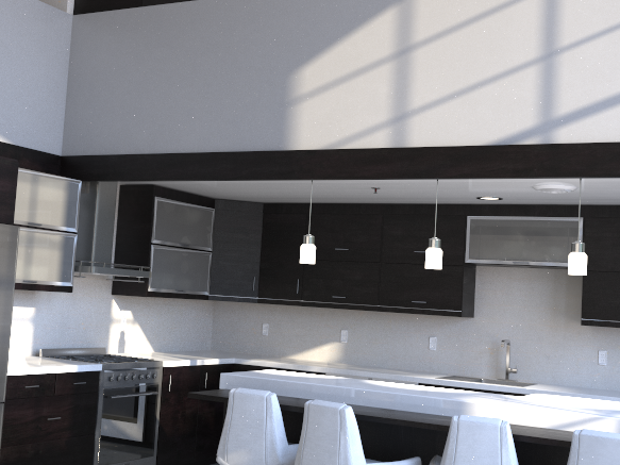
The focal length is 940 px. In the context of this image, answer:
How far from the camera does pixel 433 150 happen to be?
5.72 m

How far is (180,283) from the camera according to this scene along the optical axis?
7.95 meters

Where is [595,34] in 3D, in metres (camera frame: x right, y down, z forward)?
(1.60, -1.11, 5.38)

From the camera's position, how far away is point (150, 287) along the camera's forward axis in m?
7.57

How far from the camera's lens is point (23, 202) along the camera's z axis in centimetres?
627

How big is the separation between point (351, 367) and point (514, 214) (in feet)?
6.06

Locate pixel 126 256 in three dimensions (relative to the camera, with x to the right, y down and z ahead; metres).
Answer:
(-1.51, 0.20, 7.65)

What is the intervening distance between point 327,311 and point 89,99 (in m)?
2.92

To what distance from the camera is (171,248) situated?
782cm

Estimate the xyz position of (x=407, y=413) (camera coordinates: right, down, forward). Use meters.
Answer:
(0.51, 0.94, 4.97)

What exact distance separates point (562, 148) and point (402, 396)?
5.45ft

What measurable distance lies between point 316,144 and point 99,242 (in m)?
2.01

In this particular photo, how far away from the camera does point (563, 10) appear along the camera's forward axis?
548 cm

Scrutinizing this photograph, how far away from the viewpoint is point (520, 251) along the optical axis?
747 cm

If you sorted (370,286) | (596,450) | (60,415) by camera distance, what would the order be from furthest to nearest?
(370,286)
(60,415)
(596,450)

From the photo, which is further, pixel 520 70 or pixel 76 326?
pixel 76 326

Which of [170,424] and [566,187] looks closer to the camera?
[566,187]

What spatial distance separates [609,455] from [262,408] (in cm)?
170

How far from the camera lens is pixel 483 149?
5587 mm

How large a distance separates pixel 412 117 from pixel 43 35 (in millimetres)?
2909

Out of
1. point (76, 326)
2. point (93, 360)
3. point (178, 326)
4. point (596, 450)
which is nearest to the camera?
point (596, 450)

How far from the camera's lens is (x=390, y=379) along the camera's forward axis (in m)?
7.48
